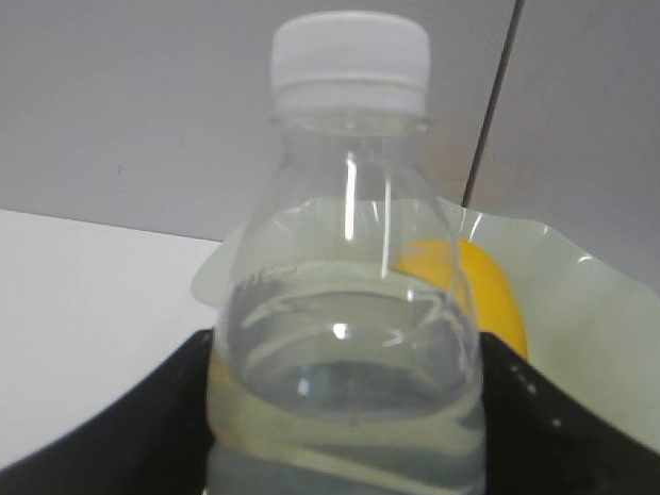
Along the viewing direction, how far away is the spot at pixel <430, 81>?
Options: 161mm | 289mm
289mm
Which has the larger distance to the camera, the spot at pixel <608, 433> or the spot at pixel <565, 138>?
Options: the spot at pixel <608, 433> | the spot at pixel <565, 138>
the spot at pixel <565, 138>
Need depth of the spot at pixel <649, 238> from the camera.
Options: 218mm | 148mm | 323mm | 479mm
323mm
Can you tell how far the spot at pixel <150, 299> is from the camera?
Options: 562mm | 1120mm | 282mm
282mm
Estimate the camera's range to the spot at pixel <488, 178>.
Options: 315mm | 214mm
315mm
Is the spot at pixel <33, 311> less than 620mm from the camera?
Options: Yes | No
Yes
